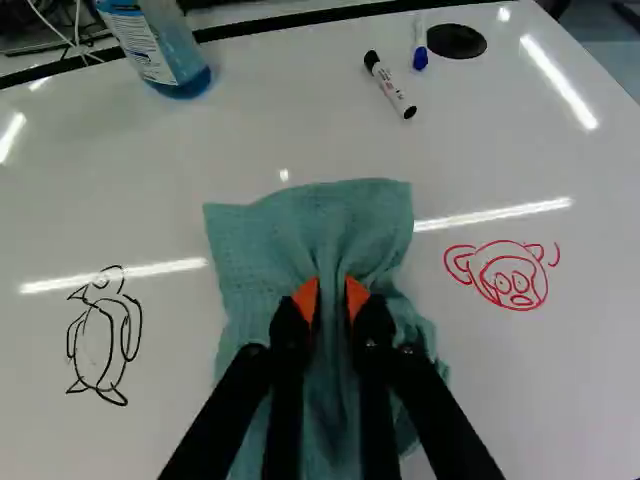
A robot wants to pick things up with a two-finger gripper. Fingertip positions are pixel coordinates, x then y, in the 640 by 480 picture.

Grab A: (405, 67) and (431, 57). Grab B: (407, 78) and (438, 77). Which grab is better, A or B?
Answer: A

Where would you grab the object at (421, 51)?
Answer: [[404, 63], [432, 61]]

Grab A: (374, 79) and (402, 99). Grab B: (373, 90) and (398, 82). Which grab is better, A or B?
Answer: B

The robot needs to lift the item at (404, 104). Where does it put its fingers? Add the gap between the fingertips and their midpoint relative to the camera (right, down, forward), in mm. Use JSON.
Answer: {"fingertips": [[366, 91], [405, 81]], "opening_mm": 53, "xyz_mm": [73, -207, 301]}

